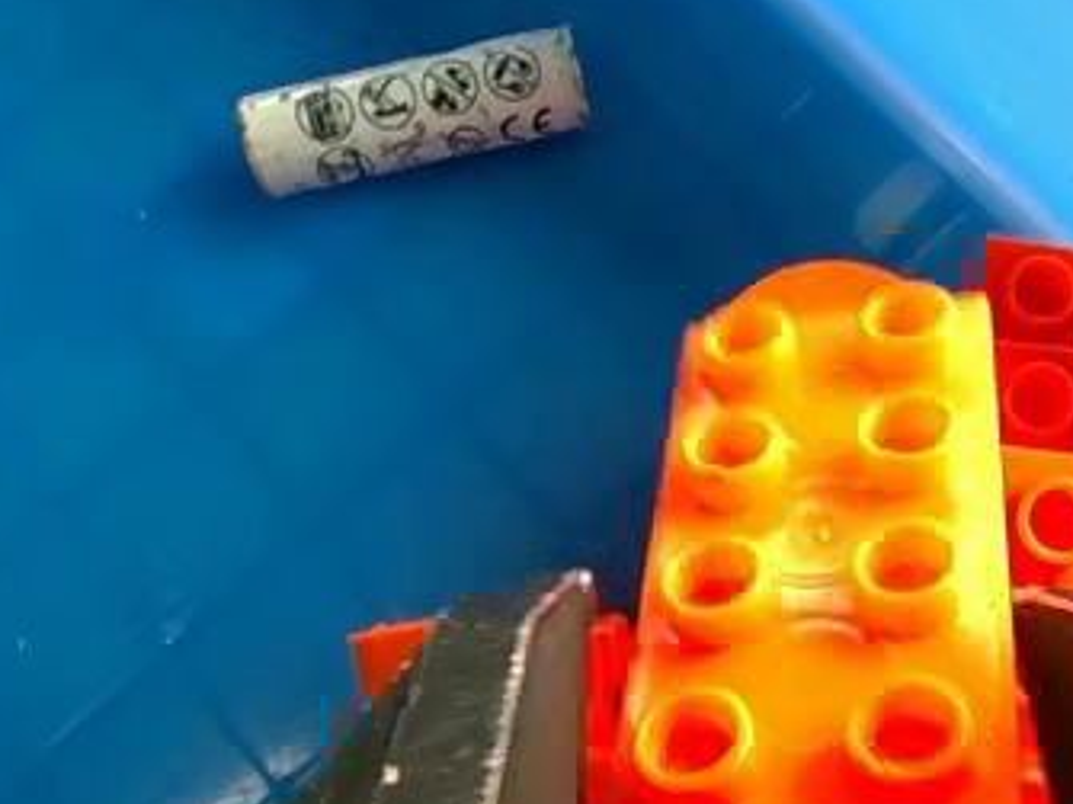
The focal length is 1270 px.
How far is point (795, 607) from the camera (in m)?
0.103
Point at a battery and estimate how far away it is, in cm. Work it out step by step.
Location: (405, 113)
Edges: (248, 150), (576, 76)
Span in the image = √((576 − 248)² + (150 − 76)²) = 336 px
Real span ≈ 4.8 cm
Depth = focal length × real span ÷ span in the image = 1270 × 4.8 ÷ 336 = 18.1 cm
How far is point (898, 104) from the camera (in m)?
0.183
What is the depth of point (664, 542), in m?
0.110
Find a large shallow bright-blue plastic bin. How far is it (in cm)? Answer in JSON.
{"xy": [94, 430], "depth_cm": 18.1}
